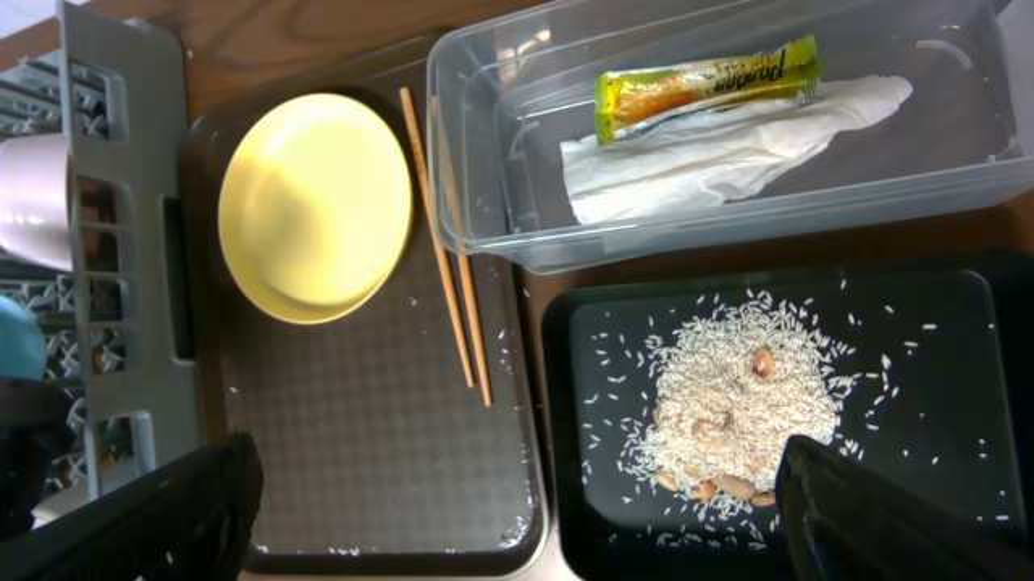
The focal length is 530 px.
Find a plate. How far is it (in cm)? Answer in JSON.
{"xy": [317, 196], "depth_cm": 43.8}
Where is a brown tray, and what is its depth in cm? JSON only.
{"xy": [404, 468], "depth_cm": 40.6}
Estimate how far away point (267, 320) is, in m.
0.451
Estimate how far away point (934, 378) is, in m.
0.304
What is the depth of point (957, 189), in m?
0.237
